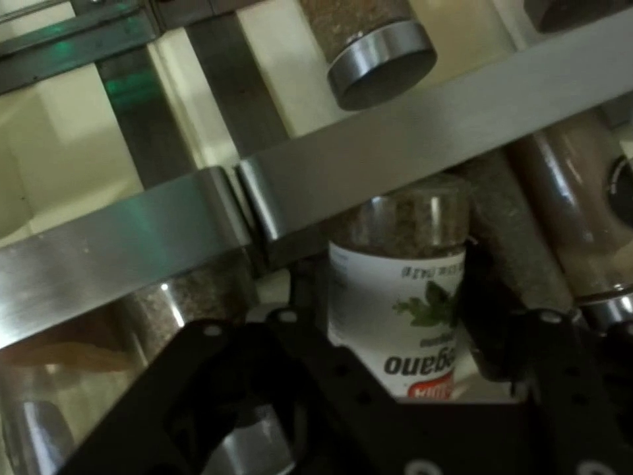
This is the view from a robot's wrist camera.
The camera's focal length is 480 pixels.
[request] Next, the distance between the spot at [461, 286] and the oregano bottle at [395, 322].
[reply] 2.7 cm
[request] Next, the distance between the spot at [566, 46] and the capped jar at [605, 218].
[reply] 6.9 cm
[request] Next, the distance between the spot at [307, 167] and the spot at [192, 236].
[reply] 3.7 cm
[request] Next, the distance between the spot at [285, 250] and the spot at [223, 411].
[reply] 9.6 cm
